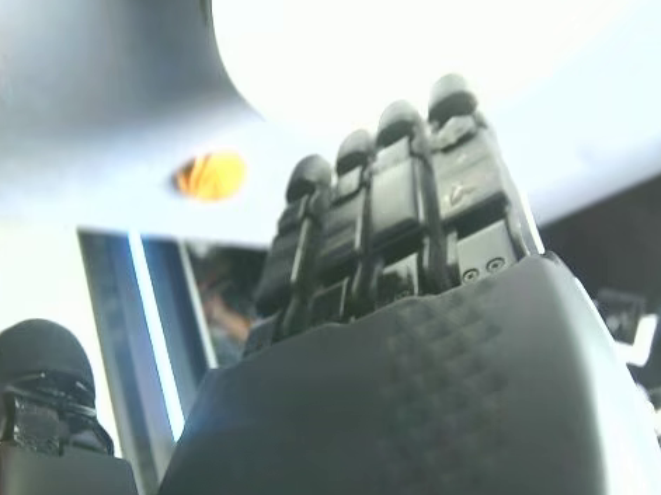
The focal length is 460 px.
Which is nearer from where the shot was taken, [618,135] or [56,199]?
[56,199]

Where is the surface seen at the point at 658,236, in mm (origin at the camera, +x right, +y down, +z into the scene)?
(523, -18, 751)

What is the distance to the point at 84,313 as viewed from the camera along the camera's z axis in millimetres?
504

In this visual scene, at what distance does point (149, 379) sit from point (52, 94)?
401 mm

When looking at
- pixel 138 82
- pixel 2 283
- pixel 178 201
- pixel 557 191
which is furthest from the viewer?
pixel 557 191

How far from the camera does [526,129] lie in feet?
1.363

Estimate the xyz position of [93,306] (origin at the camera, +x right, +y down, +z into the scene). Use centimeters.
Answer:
(-26.6, 6.6, 51.0)

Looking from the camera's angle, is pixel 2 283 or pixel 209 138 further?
pixel 2 283

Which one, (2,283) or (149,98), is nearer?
(149,98)

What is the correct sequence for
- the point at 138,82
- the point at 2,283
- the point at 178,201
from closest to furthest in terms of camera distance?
the point at 138,82
the point at 178,201
the point at 2,283

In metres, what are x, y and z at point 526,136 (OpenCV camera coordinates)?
(0.179, -0.101, 0.431)

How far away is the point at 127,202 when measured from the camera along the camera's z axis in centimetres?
28.9

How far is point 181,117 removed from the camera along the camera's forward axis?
232 millimetres

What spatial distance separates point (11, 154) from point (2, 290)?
1.186ft

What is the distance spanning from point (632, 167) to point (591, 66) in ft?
1.319

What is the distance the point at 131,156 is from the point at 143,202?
0.054 metres

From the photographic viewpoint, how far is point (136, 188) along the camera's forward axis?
0.278 m

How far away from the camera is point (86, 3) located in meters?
0.158

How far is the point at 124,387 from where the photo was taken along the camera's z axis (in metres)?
0.491

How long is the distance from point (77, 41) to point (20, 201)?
118 millimetres

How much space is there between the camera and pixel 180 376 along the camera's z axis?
552mm

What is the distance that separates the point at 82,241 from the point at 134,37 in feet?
1.417

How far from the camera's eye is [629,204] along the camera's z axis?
30.34 inches
